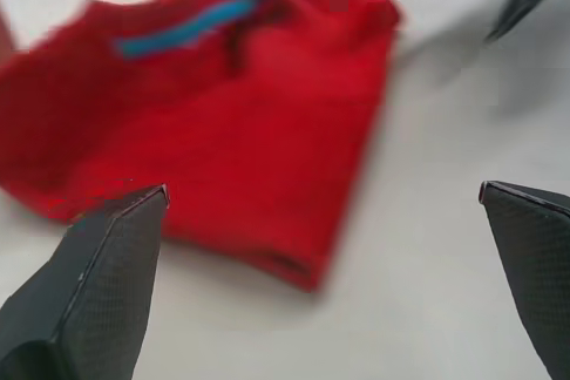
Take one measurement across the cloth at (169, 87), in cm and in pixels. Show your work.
Physical size ≈ 16.3 cm
Edge pixels: (37, 45), (362, 149)
Size in the image = √((362 − 37)² + (149 − 45)²) = 341 px
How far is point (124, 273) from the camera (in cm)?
7.5
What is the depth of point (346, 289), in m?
0.167
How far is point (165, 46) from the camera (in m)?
0.262
